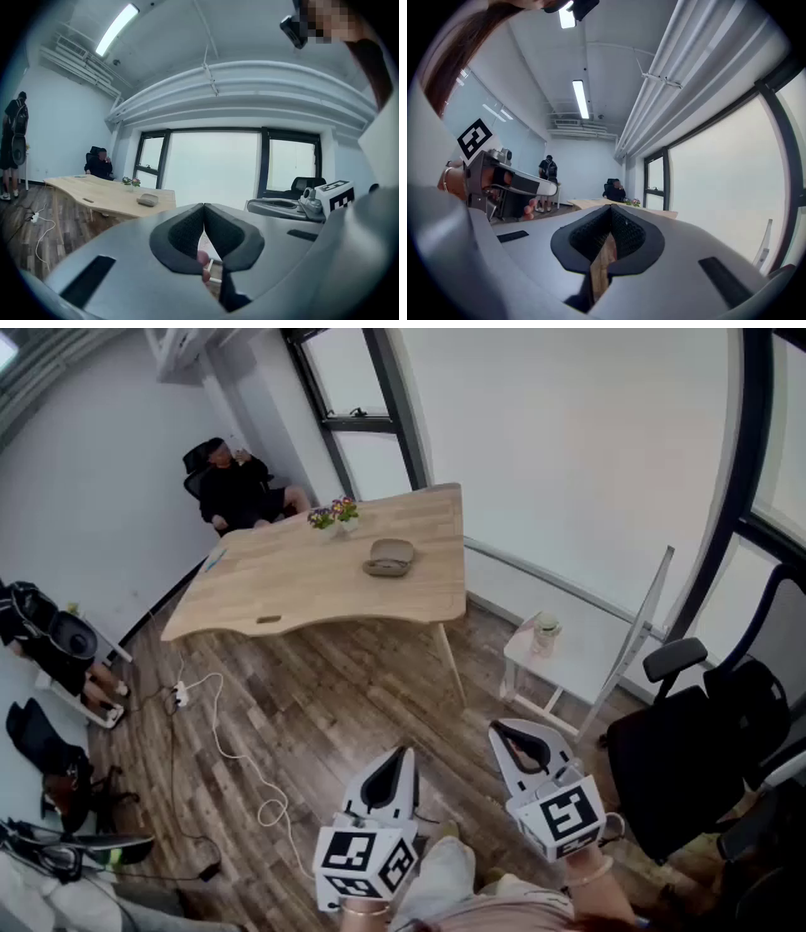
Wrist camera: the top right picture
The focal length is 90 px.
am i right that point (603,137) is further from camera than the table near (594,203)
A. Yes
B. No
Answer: A. Yes
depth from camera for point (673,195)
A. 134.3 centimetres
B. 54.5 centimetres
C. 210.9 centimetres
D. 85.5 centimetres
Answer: A. 134.3 centimetres
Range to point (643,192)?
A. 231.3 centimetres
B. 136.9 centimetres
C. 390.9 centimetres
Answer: A. 231.3 centimetres
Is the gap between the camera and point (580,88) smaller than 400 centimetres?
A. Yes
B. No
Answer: A. Yes
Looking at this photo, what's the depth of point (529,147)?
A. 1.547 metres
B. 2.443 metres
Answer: B. 2.443 metres
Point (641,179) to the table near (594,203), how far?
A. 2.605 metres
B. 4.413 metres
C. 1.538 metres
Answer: C. 1.538 metres
